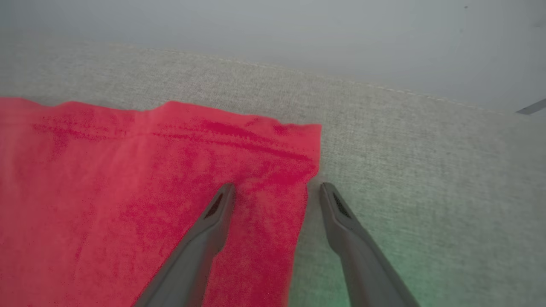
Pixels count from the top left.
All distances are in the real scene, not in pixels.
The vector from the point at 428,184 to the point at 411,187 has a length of 1 cm.
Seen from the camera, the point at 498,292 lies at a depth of 11 cm.
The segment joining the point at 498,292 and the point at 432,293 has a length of 4 cm.
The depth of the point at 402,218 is 12 cm.
